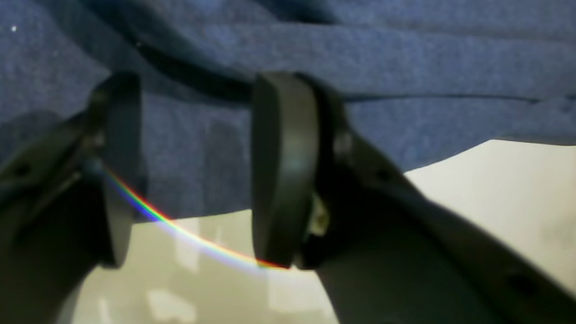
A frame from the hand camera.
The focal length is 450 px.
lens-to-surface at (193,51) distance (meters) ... 0.154
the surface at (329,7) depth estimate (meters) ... 0.191
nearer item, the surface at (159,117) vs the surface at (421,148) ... surface at (159,117)
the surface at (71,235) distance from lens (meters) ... 0.085
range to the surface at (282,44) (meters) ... 0.170
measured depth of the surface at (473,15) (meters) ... 0.268
